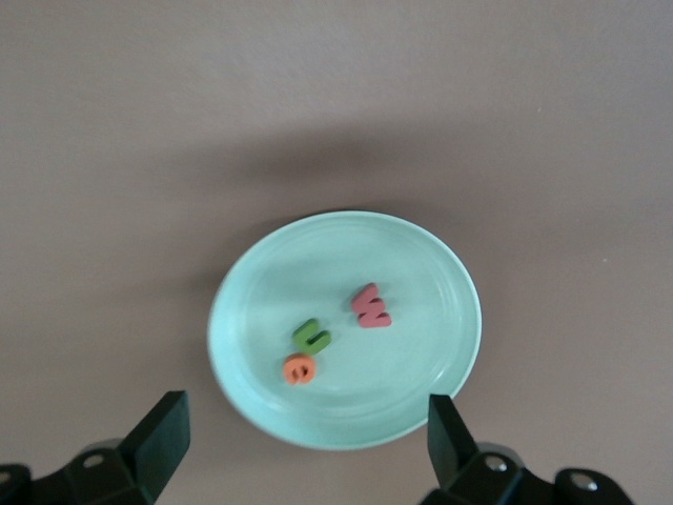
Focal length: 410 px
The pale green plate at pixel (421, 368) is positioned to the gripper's right.
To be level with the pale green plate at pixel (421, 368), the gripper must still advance 15.5 cm.
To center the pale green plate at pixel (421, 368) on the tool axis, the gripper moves 7.8 cm to the right and 5.0 cm down.
